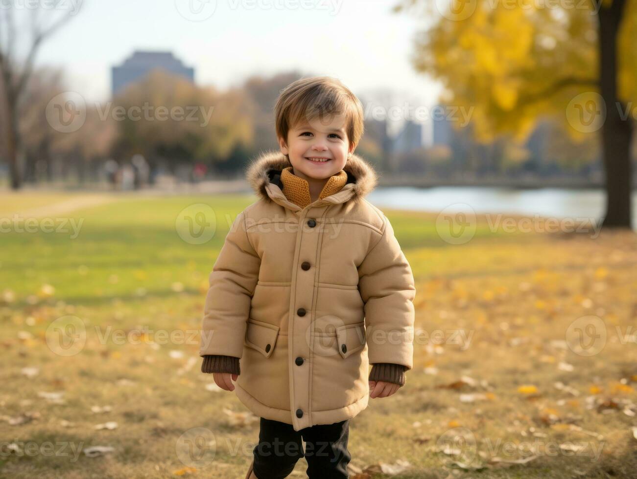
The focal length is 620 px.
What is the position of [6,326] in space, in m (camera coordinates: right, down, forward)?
(-2.94, 0.82, 5.81)

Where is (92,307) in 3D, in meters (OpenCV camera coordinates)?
(-2.45, 0.74, 6.69)

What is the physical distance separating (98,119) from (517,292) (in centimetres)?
5699

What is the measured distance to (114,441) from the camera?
336 cm

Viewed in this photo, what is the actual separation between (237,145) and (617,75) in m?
52.4

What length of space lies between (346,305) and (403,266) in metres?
0.28

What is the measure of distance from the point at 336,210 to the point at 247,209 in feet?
1.18

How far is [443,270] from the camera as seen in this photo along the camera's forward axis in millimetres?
9453

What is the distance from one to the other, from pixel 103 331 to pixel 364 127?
401 cm

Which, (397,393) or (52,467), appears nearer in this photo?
(52,467)

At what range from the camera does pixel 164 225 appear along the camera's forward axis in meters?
16.4

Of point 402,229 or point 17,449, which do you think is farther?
point 402,229

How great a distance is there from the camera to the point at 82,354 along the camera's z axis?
5.03 m

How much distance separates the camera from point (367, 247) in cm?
243

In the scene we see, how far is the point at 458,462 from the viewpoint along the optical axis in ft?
10.1

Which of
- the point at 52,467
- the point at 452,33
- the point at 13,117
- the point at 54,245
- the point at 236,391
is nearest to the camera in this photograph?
the point at 236,391

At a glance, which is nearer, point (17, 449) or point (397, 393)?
point (17, 449)

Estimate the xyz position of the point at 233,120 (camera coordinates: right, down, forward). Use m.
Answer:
(-7.89, -11.10, 57.44)

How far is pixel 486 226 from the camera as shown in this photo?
16953 mm

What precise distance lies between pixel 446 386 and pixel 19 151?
38025 millimetres

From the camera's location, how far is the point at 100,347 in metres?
5.24

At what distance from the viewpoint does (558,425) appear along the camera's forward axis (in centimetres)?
353

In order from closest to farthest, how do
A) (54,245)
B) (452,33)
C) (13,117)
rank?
(54,245) < (452,33) < (13,117)
